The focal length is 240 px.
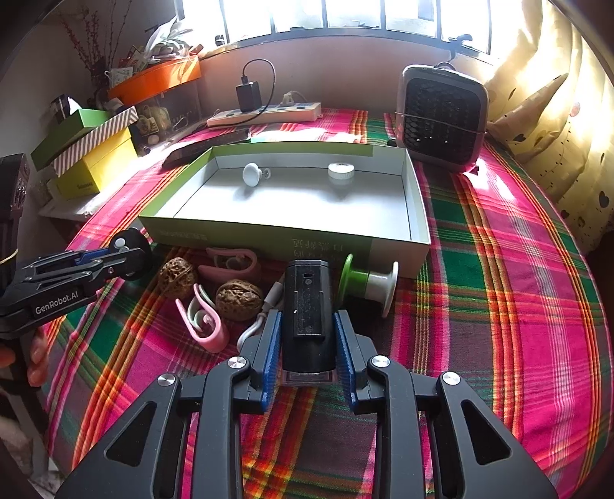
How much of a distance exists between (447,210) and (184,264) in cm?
24.0

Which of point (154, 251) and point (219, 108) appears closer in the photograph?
point (154, 251)

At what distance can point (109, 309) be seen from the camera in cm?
15.7

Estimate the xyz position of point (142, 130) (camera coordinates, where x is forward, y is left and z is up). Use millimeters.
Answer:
(478, 460, 358)

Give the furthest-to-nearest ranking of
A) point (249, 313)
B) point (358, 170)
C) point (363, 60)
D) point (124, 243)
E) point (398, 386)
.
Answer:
point (363, 60) → point (358, 170) → point (124, 243) → point (249, 313) → point (398, 386)

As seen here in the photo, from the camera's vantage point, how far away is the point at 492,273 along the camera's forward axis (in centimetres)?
14.9

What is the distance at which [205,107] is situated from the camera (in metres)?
0.575

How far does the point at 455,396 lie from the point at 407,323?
0.270 feet

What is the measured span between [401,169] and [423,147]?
0.191 feet

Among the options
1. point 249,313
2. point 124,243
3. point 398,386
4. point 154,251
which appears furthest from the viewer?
point 154,251

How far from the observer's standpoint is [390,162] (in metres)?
0.232

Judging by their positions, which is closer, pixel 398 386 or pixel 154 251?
pixel 398 386

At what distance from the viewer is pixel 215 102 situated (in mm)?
563

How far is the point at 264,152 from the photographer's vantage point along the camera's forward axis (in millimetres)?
261

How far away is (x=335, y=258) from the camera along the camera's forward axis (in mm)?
155

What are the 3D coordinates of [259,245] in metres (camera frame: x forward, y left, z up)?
(0.164, 0.032, 0.008)

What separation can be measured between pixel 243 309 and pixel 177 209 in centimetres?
16.7

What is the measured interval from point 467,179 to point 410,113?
111 millimetres

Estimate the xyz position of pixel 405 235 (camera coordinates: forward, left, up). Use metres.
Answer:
(0.181, -0.082, 0.018)

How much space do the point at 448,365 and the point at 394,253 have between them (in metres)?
0.079

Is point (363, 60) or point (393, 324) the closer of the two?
point (393, 324)

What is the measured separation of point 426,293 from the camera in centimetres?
14.7

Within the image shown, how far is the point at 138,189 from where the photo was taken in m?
0.304
